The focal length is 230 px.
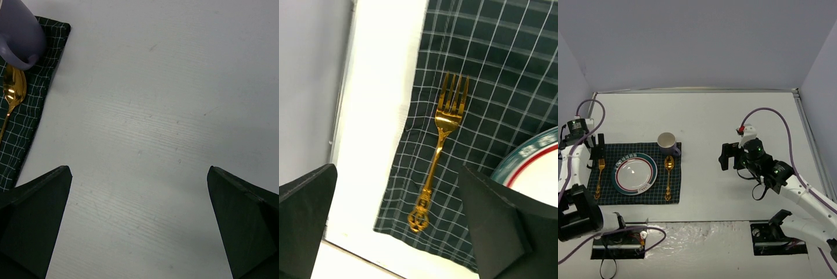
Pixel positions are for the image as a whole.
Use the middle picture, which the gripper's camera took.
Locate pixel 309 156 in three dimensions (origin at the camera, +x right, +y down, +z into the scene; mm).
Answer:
(-150, 24, 304)

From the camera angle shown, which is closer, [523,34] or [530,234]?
[530,234]

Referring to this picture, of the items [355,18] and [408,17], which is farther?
[355,18]

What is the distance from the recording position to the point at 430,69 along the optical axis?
8.52 inches

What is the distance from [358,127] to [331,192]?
139 millimetres

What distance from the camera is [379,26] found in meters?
0.226

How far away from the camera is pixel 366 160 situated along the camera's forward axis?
10.98 inches

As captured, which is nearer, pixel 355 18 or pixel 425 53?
pixel 425 53

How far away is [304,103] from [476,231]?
0.778ft

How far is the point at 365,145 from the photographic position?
0.273 metres

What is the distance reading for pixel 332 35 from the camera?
0.259 meters

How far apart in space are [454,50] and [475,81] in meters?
0.034

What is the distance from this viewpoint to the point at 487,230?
9.7 centimetres

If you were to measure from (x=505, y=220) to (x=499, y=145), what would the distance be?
159 millimetres

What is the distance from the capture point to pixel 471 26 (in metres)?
0.195

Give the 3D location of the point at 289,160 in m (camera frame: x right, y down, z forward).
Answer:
(-0.161, 0.026, 0.271)

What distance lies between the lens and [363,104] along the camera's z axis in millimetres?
257
